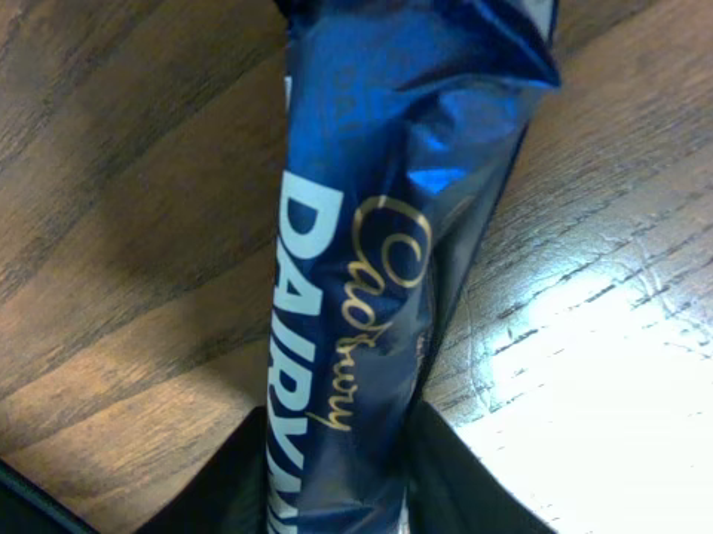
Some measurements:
what is distance of pixel 635,500 to the camera
a) 6.8 centimeters
b) 14.9 centimeters
c) 10.1 centimeters
d) 22.0 centimeters
c

Pixel 161,304 to pixel 137,316, how far?
0.7 centimeters.

What distance separates pixel 673,70 from pixel 635,500?
a) 8.3 centimeters
b) 3.9 centimeters
a

From where the camera stands, is pixel 446,343 or pixel 355,322 closer?
a) pixel 446,343
b) pixel 355,322
b

Tell me how far into the scene pixel 73,309 sits, measured from the camera.
a) 9.8 centimeters
b) 6.1 centimeters
c) 3.8 centimeters
d) 2.3 centimeters
a

